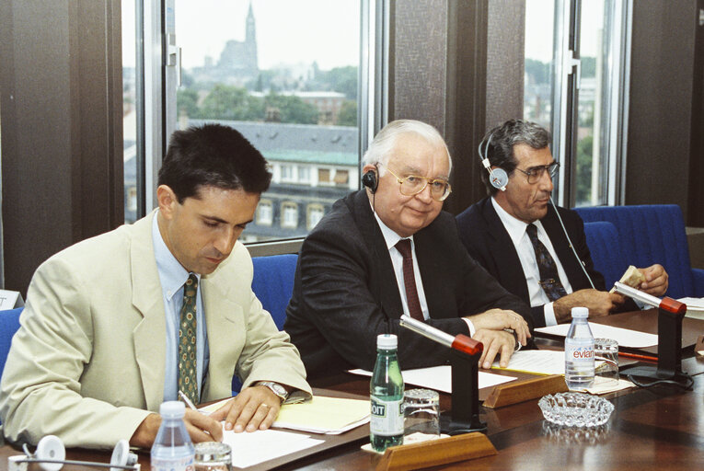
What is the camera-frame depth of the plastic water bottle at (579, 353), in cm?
199.1
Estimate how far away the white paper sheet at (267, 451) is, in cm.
156.1
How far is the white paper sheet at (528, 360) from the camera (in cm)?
222.3
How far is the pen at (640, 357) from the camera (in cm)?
230.3
